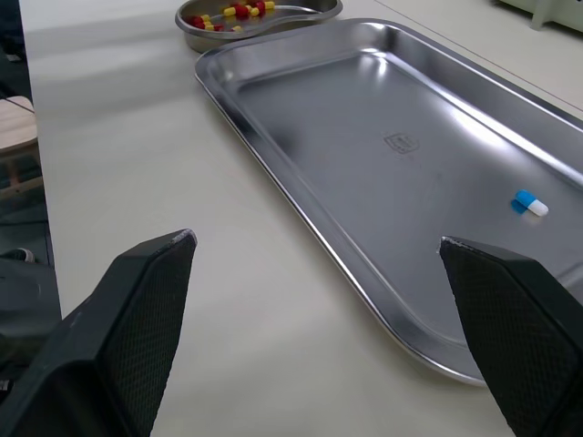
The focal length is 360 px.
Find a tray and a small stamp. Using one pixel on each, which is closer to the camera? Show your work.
Tray: at (301, 101), depth: about 28.9 cm
Small stamp: at (401, 142), depth: about 25.6 cm
Compare the depths: 25.6 < 28.9
Closer: small stamp
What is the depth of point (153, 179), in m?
0.230
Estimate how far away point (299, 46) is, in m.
0.318
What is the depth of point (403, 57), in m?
0.329
